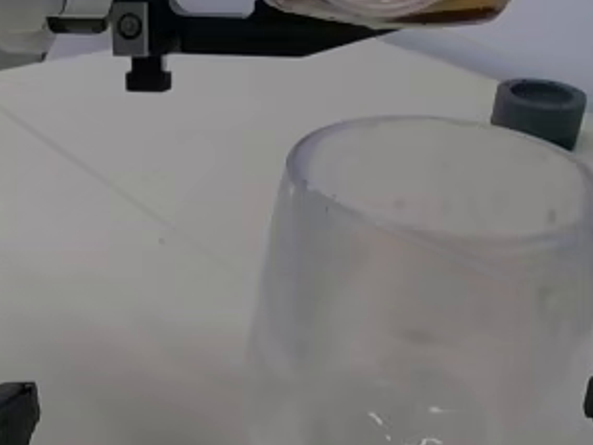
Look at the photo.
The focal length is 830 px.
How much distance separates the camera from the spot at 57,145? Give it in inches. 23.3 in
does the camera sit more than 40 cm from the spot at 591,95 Yes
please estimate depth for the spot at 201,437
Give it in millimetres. 327 mm
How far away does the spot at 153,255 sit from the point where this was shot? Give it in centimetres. 45.7 cm
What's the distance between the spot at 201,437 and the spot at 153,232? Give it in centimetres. 17.8 cm
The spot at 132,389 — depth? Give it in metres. 0.353 m
